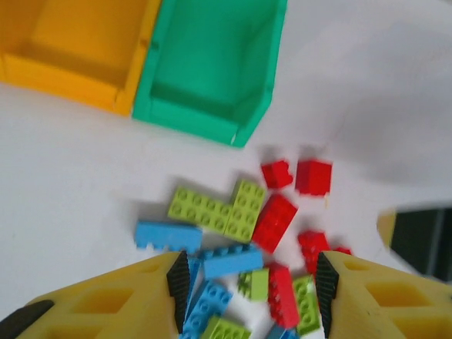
The distance from the gripper fingertips to the green bin seen at x=219, y=50 is what? (Unit: centimetres) Answer in a sentence.
The green bin seen at x=219, y=50 lies roughly 32.1 cm from the fingertips.
